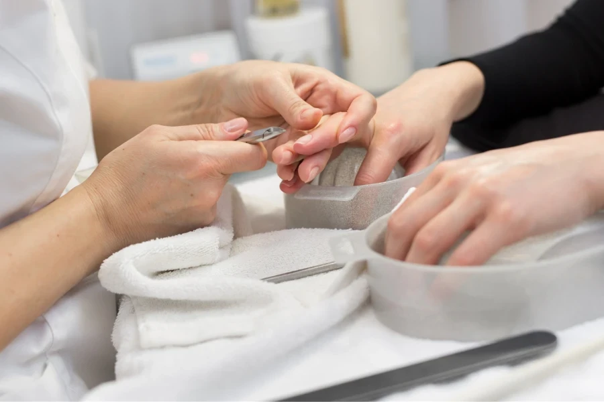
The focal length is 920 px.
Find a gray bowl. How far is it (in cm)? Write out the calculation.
Position in the image: (347, 196)
Opposite edges: (285, 212), (441, 160)
Span in the image = √((441 − 285)² + (212 − 160)²) = 164 px
True span ≈ 15.8 cm
Distance from the camera = focal length × true span / span in the image = 920 × 15.8 / 164 = 88.6 cm
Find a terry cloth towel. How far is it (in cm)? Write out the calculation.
Position in the image: (215, 291)
Opposite edges: (119, 313), (362, 279)
Span in the image = √((362 − 119)² + (313 − 279)²) = 245 px
True span ≈ 20.9 cm
Distance from the camera = focal length × true span / span in the image = 920 × 20.9 / 245 = 78.5 cm
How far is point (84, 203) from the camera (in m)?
0.838
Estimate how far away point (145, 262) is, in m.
0.796
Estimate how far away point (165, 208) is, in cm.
85.0
